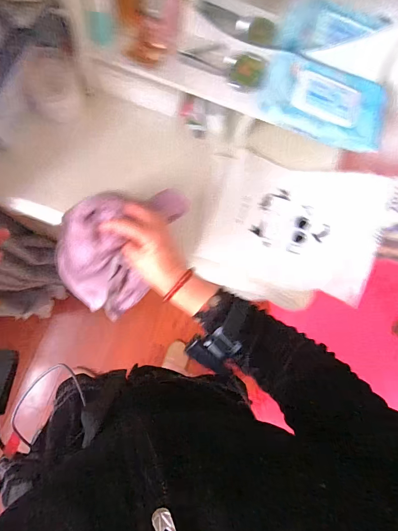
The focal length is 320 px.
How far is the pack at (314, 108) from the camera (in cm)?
50.7
